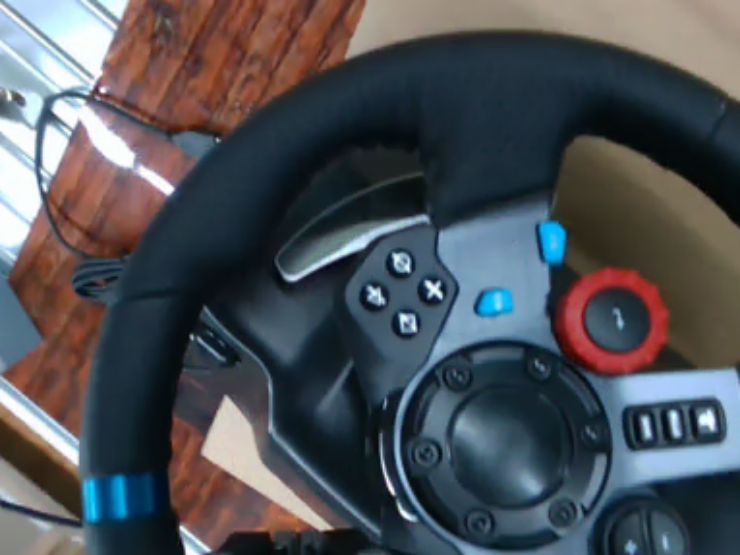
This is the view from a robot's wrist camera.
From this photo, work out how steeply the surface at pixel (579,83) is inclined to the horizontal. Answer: 25 degrees
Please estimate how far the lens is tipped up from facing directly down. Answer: 35 degrees
